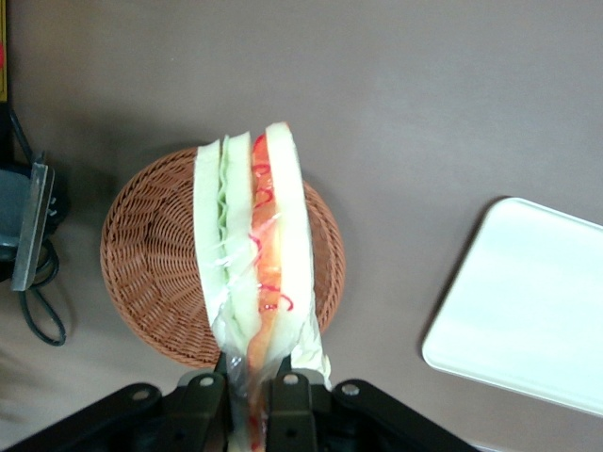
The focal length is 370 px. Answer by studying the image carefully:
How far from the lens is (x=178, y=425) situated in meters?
0.087

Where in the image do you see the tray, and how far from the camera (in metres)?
(528, 312), 0.513 metres

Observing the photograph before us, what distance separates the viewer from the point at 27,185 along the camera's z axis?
404 millimetres

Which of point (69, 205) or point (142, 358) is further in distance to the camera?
point (142, 358)

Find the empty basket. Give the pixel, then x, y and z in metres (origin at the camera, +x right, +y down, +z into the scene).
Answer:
(155,273), at (-0.198, 0.057, 0.487)

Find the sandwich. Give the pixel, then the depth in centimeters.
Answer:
(252, 255), 12.3 centimeters

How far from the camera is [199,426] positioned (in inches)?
3.40

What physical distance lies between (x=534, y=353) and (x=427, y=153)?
0.343 m

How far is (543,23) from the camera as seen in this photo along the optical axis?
408 millimetres

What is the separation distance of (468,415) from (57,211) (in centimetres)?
65.7

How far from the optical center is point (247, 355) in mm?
122

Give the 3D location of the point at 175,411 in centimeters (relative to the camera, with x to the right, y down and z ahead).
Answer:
(-3.3, 4.7, 9.4)

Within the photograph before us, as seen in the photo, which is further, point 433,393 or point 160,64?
point 433,393

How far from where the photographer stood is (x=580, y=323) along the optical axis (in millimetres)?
518

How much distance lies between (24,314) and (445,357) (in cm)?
60.6

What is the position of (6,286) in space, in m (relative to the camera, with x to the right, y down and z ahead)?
(-0.416, 0.078, 0.508)

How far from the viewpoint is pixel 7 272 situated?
467mm

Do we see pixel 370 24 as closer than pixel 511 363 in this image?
Yes

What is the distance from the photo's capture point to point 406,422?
94mm

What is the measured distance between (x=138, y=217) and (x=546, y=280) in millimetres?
546
